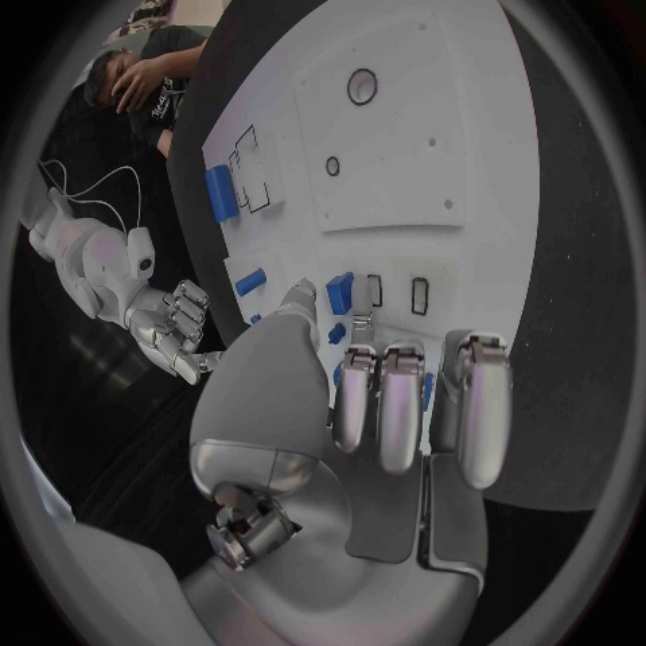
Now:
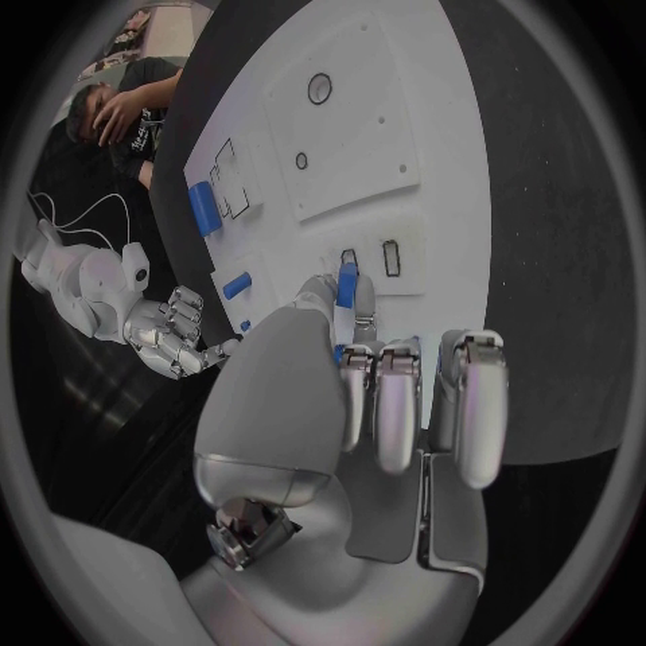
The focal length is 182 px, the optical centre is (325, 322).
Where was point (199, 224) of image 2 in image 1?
[215, 208]
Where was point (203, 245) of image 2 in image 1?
[218, 229]
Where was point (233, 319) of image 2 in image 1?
[244, 311]
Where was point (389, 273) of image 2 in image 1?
[415, 310]
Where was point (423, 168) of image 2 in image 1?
[469, 208]
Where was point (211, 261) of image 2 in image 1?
[226, 247]
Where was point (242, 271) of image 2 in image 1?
[257, 267]
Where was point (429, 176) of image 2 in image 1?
[474, 219]
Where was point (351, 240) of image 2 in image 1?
[379, 266]
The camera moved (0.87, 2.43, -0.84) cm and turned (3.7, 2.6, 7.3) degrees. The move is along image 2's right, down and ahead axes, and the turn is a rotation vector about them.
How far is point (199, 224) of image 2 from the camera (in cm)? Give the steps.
In image 1: (215, 208)
Lens distortion: too large to triangulate
Depth by eye: about 20.5 cm
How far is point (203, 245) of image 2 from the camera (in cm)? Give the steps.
In image 1: (218, 229)
Lens distortion: too large to triangulate
Depth by eye: about 28.9 cm
